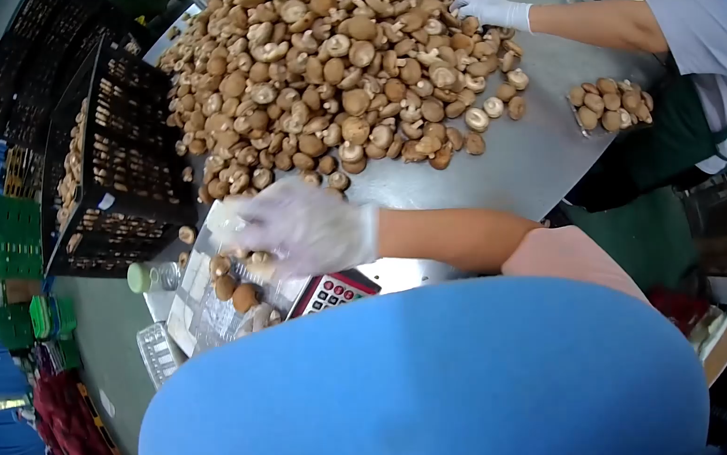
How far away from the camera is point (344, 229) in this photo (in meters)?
0.29

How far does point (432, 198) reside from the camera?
461 mm

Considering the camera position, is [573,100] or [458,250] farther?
[573,100]

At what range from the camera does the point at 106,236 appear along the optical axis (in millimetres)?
429

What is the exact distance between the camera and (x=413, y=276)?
50.5cm

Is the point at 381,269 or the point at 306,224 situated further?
the point at 381,269

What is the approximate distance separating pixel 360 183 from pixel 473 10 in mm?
404

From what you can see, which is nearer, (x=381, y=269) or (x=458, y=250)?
(x=458, y=250)

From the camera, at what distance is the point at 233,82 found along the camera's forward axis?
424 millimetres

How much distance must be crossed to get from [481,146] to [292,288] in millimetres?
363

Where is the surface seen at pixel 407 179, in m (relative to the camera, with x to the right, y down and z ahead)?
(0.074, -0.080, 0.472)

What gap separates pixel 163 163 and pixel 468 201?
2.147ft

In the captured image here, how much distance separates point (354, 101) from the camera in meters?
0.41

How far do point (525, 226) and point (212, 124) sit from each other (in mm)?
578

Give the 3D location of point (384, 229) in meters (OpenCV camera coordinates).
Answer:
(0.022, 0.003, 0.302)

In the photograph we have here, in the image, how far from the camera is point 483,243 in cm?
29.6

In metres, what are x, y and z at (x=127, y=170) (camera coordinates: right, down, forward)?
(-0.462, -0.104, 0.415)

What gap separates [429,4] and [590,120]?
354 mm

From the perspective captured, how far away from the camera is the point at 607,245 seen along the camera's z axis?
0.58 m

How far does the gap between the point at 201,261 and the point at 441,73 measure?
19.41 inches

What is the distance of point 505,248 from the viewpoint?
30.1 centimetres
